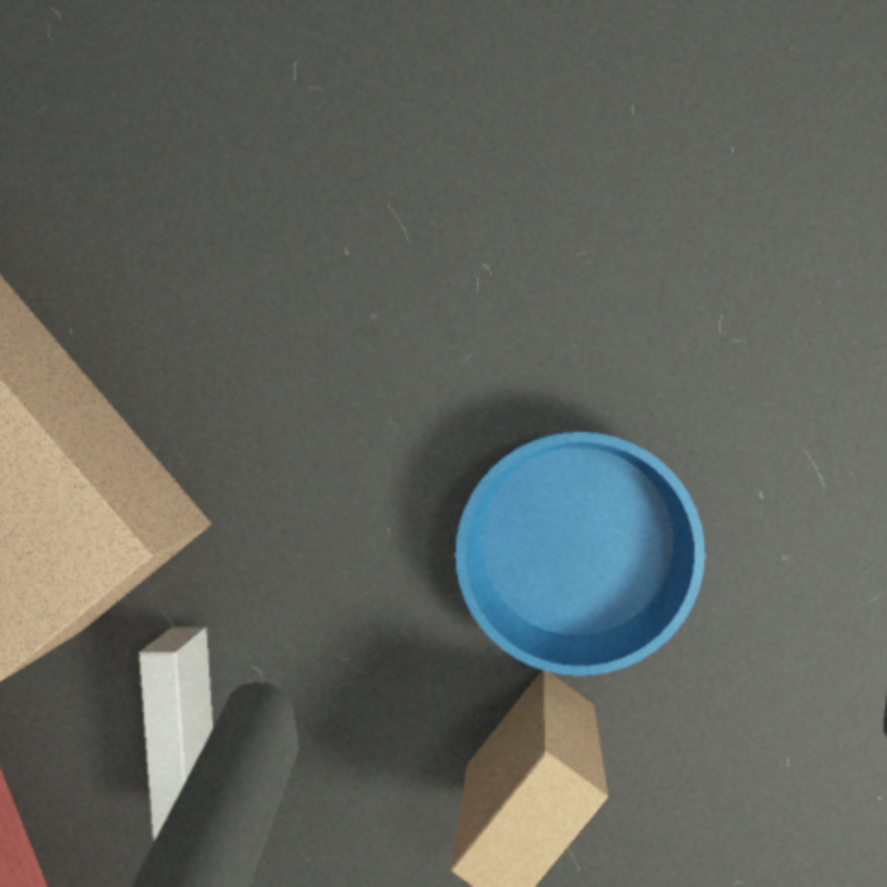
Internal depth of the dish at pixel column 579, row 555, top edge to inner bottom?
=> ~2.2 cm.
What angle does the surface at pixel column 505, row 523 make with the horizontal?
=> ~0°.
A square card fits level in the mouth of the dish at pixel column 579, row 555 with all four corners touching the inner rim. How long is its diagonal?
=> ~9.0 cm.
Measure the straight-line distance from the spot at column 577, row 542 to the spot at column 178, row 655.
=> ~16.9 cm.
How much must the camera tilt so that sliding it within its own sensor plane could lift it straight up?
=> ~81°.
